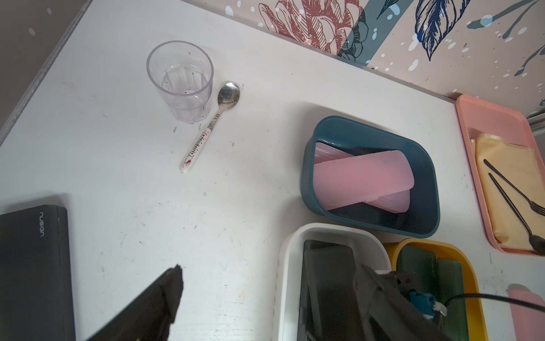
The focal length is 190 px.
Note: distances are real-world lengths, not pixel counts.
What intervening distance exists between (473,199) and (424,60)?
343 mm

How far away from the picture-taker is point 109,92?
1.028 feet

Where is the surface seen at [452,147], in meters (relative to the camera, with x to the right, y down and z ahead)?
(0.463, -0.046, 0.481)

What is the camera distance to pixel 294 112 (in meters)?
0.39

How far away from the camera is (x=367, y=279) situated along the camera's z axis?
0.09m

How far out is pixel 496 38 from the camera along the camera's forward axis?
43.5cm

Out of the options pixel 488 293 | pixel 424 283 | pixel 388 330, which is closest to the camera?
pixel 388 330

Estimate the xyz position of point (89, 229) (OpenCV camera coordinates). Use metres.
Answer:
(-0.242, 0.079, 0.258)

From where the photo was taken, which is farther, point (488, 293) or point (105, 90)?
point (488, 293)

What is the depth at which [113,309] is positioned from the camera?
0.792 feet

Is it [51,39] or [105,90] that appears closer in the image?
[105,90]

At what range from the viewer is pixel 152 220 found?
278mm

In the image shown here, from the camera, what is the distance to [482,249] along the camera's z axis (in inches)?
16.37

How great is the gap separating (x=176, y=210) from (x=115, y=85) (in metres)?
0.22

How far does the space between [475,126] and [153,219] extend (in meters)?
0.79

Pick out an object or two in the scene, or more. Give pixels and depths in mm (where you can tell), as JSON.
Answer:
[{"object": "small spoon", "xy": [212, 124], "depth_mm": 335}, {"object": "clear glass", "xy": [179, 80]}]

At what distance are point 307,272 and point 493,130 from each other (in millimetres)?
678

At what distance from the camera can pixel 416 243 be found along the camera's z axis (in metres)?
0.31
